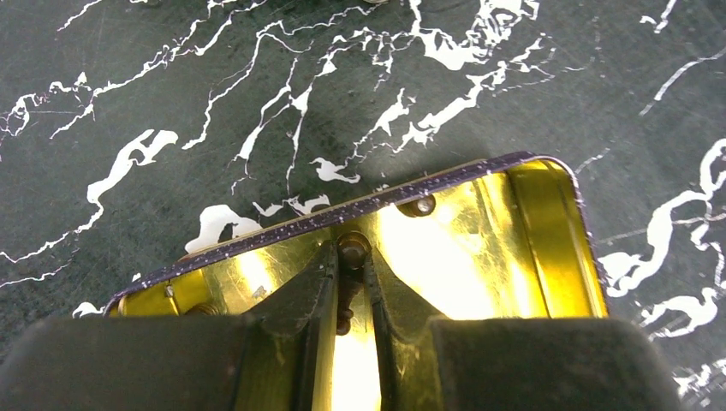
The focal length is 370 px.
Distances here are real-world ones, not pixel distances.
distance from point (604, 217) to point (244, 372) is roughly 19.7 cm
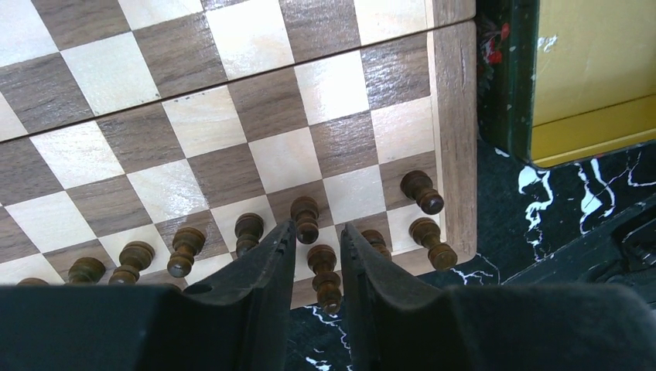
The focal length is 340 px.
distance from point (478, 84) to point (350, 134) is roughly 7.2 cm
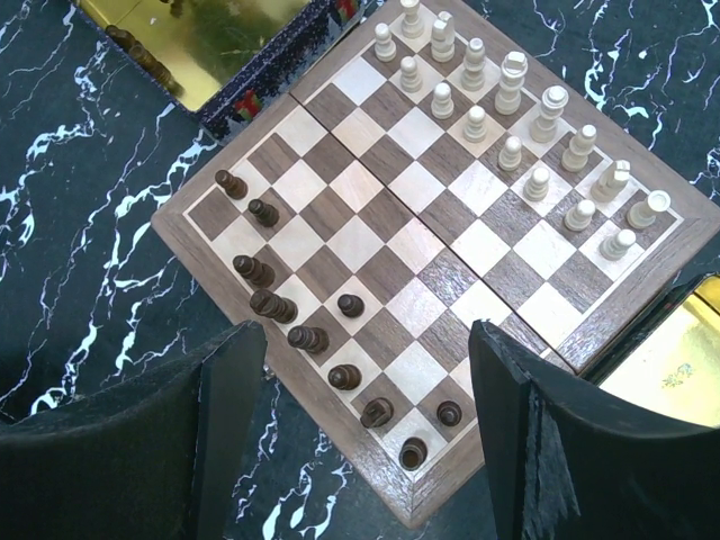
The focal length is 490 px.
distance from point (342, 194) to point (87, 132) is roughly 24.6 cm
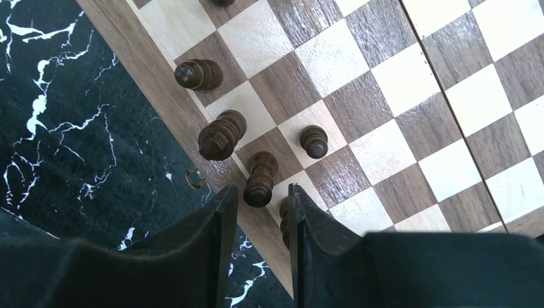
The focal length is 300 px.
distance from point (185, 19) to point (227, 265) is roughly 12.6 cm
